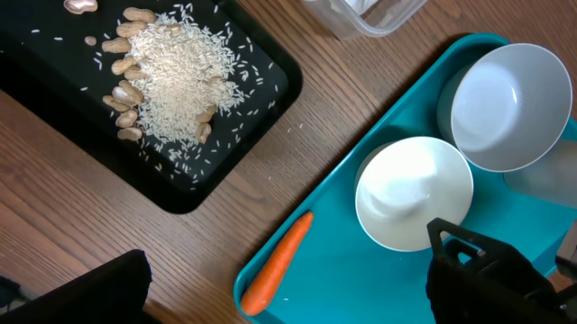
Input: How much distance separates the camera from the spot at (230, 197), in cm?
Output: ~32.4 centimeters
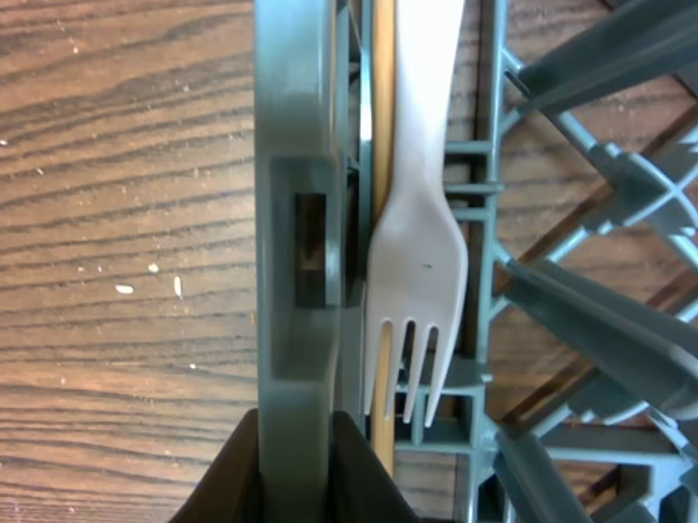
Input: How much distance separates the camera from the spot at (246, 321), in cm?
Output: ~17.1 centimeters
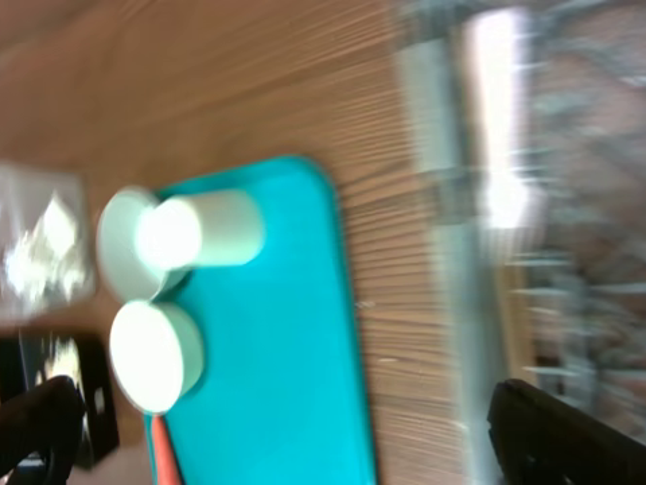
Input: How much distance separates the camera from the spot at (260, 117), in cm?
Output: ~40.9 centimeters
